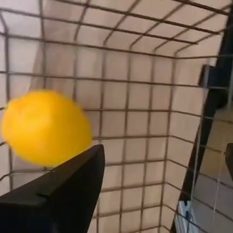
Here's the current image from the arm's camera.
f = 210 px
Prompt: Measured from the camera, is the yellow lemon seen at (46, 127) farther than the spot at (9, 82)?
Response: nope

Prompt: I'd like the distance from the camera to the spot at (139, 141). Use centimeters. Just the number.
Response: 22.9

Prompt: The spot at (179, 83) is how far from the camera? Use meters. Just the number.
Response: 0.232

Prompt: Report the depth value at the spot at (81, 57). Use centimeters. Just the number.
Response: 19.5

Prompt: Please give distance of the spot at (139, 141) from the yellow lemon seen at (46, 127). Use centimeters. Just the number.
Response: 11.0

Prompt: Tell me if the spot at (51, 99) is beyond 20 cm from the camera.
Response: nope

